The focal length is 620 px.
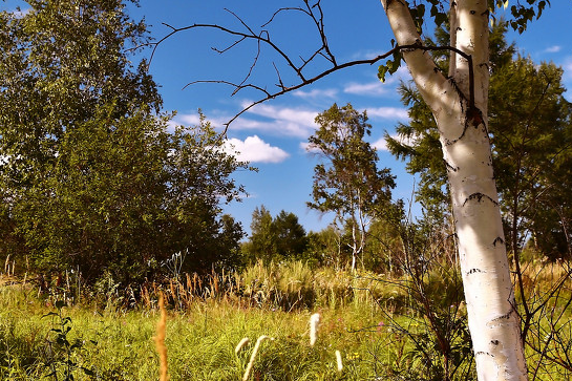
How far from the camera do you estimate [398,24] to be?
246 centimetres

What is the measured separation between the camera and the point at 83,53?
15406mm

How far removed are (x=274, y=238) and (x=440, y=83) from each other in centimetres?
2315

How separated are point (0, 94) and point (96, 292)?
776 cm

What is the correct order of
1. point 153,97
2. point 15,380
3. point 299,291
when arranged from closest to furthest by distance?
point 15,380, point 299,291, point 153,97

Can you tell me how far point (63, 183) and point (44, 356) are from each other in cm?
803

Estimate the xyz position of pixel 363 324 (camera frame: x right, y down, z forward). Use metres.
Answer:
(0.81, 1.41, 6.58)

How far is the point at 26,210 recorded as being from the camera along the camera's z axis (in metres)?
11.8

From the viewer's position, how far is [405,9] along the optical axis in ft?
8.14

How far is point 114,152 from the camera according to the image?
11.0 m

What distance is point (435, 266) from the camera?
6789 mm

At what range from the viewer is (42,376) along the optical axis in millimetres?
4811

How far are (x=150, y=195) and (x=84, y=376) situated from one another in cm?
703

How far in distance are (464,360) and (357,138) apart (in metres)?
15.5

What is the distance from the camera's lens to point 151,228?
11.3 m

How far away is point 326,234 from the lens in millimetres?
21401

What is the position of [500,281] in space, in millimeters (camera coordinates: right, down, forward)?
(761, 325, 2251)

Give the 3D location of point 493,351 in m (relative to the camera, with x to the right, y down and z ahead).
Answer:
(0.73, 0.57, 2.23)

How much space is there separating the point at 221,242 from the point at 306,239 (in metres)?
13.0

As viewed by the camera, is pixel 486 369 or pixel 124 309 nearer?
pixel 486 369

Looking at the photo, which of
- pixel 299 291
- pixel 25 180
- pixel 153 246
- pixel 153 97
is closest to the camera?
pixel 299 291

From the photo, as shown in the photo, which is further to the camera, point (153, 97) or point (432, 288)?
point (153, 97)

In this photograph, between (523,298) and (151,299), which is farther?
(151,299)
